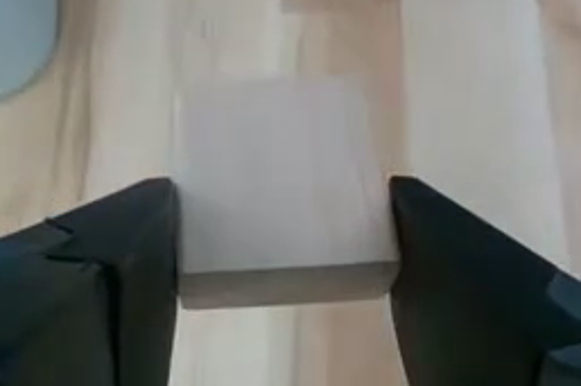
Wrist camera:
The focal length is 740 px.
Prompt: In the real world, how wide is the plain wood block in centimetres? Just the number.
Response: 2.8

